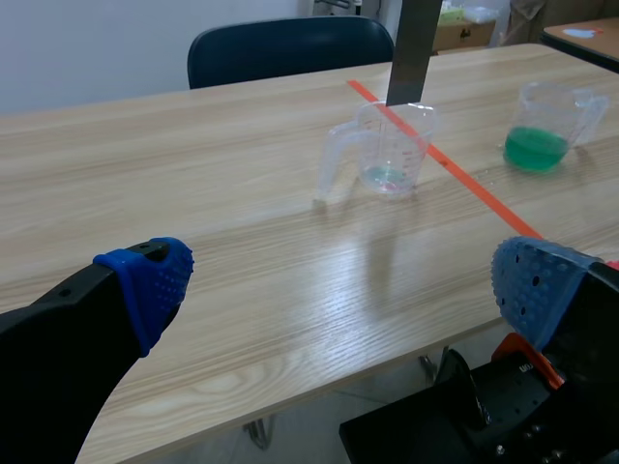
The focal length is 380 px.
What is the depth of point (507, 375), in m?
0.535
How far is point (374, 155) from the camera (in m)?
0.428
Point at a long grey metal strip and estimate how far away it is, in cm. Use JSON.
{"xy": [420, 14], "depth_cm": 32.6}
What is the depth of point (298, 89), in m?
0.689
